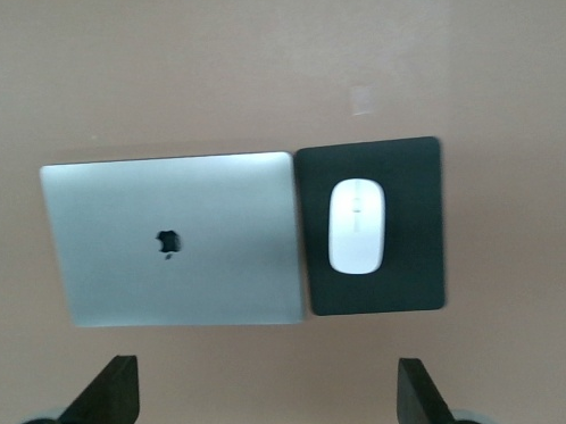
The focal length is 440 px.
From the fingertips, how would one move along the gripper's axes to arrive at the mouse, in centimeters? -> 8 cm to the right, then 4 cm up, then 35 cm forward
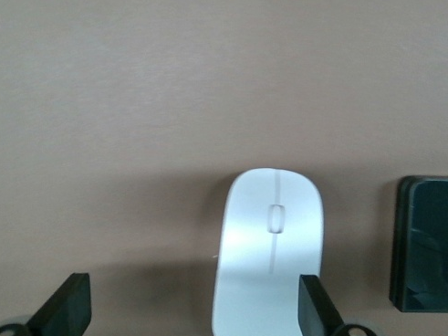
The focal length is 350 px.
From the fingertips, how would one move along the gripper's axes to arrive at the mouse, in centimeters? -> 4 cm to the right, then 1 cm up, then 4 cm forward
